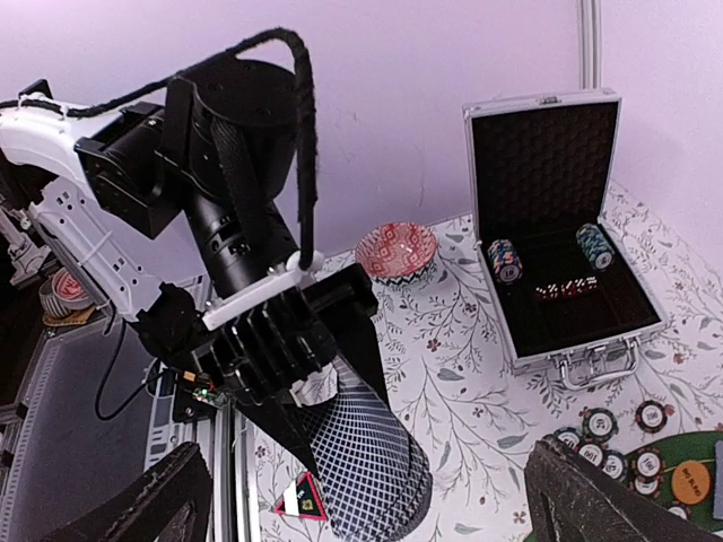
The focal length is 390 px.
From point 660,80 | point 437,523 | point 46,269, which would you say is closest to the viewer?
point 437,523

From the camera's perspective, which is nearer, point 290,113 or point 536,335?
point 290,113

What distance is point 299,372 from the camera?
105 mm

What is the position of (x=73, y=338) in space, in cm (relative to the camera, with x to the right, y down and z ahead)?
(-63.8, 15.2, 67.5)

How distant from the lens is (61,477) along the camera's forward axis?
42.2 centimetres

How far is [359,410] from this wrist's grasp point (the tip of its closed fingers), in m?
0.072

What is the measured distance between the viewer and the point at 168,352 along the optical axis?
438 millimetres

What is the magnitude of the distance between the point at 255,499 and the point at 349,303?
0.325 m

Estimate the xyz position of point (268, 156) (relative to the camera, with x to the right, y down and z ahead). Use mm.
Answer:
(-44, -52, 169)

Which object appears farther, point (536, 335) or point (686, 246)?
point (686, 246)

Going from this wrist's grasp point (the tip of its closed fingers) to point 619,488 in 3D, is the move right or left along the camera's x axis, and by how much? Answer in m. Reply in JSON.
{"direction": "right", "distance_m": 0.052}

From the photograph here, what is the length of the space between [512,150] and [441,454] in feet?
1.192

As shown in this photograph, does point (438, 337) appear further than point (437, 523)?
Yes

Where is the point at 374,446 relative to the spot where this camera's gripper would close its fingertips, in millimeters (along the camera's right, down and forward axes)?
(3, 20, 53)

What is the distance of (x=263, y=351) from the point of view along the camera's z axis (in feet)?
0.345

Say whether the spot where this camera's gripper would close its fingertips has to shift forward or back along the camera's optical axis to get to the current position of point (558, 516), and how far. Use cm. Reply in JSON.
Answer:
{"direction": "back", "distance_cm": 1.7}

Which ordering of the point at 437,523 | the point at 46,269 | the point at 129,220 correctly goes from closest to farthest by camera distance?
the point at 129,220 → the point at 437,523 → the point at 46,269

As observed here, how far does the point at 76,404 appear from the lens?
0.529 meters

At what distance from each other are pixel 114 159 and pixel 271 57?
373 mm

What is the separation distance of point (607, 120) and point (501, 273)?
0.249 m

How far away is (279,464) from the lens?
1.314 feet

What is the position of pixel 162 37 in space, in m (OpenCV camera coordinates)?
(-0.287, -0.330, 0.429)

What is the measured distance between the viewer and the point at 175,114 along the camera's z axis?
16.5 cm

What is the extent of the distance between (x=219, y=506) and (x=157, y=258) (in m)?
0.488

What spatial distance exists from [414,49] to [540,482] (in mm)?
578

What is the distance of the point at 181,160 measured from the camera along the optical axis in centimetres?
18.6

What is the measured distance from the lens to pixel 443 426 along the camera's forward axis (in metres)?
0.393
